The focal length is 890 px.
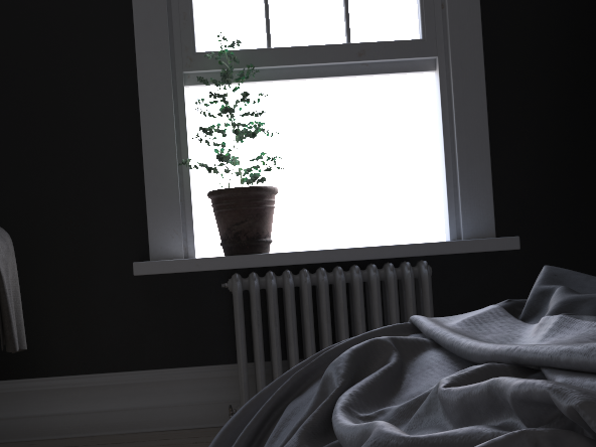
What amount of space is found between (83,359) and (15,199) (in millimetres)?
934

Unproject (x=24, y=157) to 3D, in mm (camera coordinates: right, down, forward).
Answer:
(-1469, -354, 4754)

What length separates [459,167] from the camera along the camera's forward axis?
4810 mm

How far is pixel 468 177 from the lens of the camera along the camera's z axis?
481cm

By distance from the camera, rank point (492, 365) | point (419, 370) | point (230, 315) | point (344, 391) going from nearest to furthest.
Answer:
point (492, 365)
point (344, 391)
point (419, 370)
point (230, 315)

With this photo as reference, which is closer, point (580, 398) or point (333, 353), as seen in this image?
point (580, 398)

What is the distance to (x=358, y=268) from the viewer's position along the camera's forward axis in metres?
4.51

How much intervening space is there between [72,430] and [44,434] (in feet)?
0.49

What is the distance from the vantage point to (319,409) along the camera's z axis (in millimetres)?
1567

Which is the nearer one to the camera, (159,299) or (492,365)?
(492,365)

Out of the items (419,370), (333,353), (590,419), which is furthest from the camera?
(333,353)

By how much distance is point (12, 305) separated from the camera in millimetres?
3543

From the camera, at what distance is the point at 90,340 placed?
15.6 feet

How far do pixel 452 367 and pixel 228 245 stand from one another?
2.92 m

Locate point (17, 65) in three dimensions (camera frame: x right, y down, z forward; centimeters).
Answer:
(-151, -85, 477)

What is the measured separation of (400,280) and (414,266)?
11.5 inches

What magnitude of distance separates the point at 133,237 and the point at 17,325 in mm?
1156

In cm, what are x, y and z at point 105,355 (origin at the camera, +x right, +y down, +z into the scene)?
(-104, 71, 475)

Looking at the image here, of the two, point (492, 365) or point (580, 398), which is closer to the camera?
point (580, 398)

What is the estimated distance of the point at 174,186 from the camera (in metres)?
4.68

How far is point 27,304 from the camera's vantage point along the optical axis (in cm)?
472

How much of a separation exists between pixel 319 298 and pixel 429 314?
56 cm

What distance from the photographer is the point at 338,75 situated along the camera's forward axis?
15.9 feet
